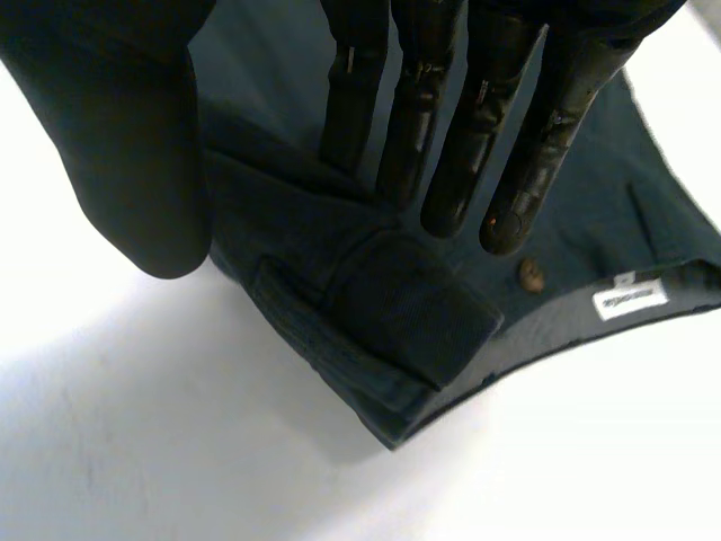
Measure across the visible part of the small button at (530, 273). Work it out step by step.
Actual size ≈ 1.9 cm
Edges: (527, 259), (534, 292)
Apparent size = sqrt((534 - 527)^2 + (292 - 259)^2) = 34 px
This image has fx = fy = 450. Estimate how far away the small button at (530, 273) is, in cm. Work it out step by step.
Depth = focal length * actual size / apparent size = 450 * 1.9 / 34 = 25.1 cm
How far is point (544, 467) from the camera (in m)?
0.211
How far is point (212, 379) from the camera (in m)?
0.166
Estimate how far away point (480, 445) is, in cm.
20.2
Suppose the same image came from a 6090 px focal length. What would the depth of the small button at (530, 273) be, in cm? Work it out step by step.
Depth = focal length * actual size / apparent size = 6090 * 1.9 / 34 = 340.3 cm
